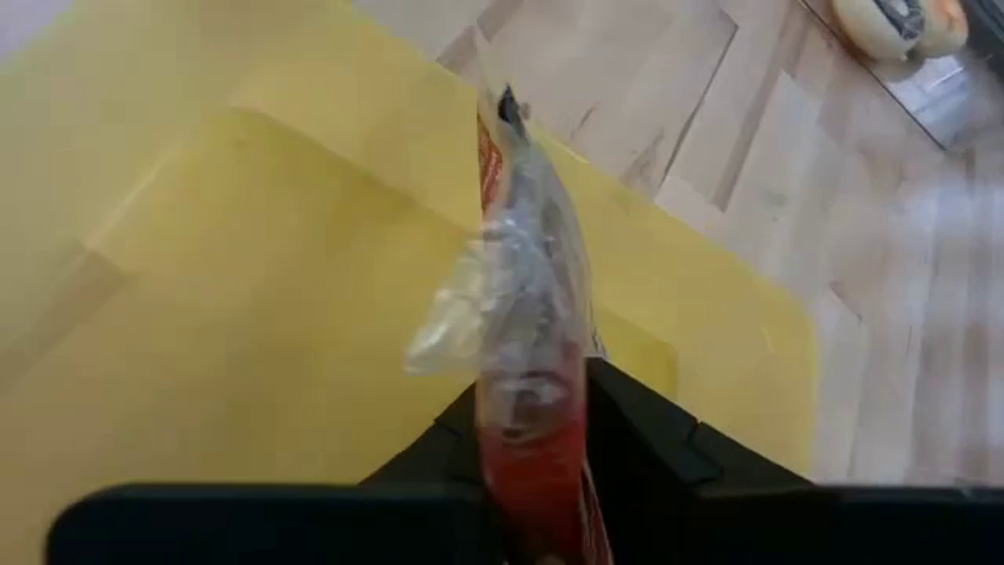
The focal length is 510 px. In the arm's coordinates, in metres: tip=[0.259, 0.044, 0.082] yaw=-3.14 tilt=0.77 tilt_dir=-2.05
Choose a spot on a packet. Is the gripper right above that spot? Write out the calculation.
Packet: at (526, 314)
Going straight down, the gripper lands at: (431, 409)
Offset right in the picture ≈ -0.024 m (as if seen from straight overhead; perspective puts the point's pixel right of the landing spot)
Offset up in the picture ≈ 0.002 m
Picture right, in the arm's axes = (cos(yaw), sin(yaw)) = (cos(-3.14), sin(-3.14)) = (-1.000, -0.002)
Picture up, in the arm's axes = (-sin(yaw), cos(yaw)) = (0.002, -1.000)
Move = offset right × picture right + offset up × picture up = -0.024 × (-1.000, -0.002) + 0.002 × (0.002, -1.000) = (0.024, -0.002) m
Target = tip + move = (0.259, 0.044) + (0.024, -0.002) = (0.283, 0.042) m
Distance to move = √(0.024² + (-0.002)²) = 0.024 m
Lined up (within 0.02 m)? 0.024 ≥ 0.02, so no
